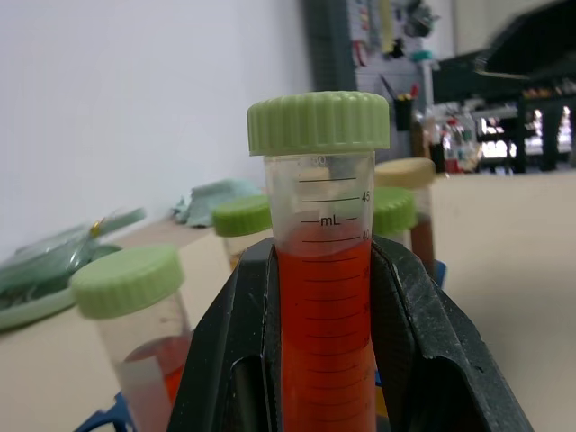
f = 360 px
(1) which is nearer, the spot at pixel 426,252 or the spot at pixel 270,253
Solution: the spot at pixel 270,253
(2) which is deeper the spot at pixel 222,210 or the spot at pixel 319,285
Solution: the spot at pixel 222,210
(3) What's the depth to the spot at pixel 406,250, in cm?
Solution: 8.5 centimetres
